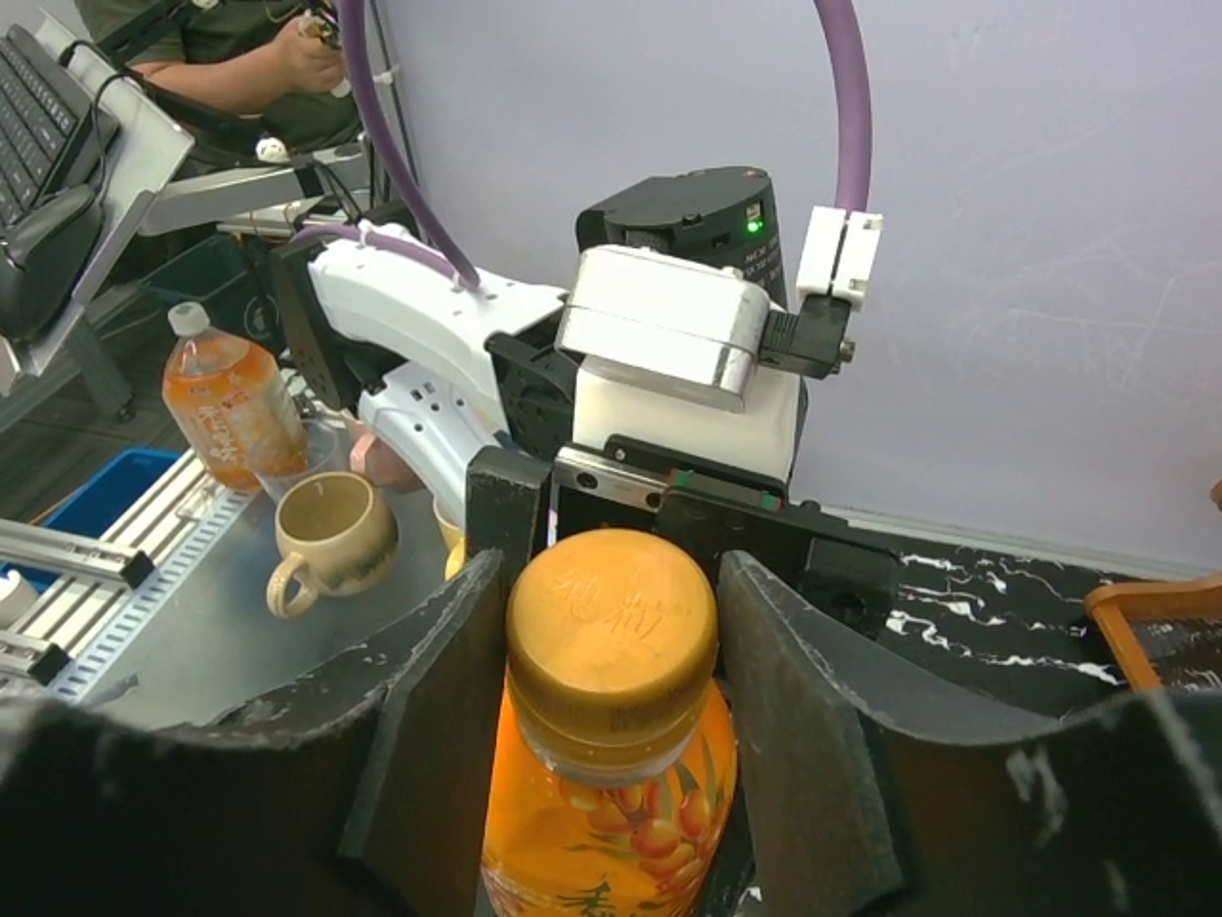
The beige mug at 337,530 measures 96 millimetres across.
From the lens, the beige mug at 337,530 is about 673 millimetres away.
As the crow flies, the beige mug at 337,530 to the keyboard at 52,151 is 345 millimetres.
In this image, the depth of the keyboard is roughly 486 millimetres.
